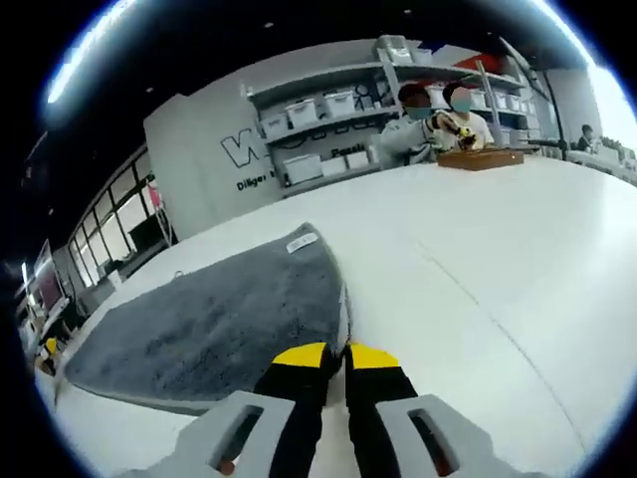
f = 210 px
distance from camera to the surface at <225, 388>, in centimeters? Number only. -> 11.8
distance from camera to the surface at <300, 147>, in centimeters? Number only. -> 238.4
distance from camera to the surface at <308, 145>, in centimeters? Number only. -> 238.6
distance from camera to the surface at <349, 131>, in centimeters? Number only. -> 235.9
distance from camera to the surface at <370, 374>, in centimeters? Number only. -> 7.9
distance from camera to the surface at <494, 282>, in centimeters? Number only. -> 14.7
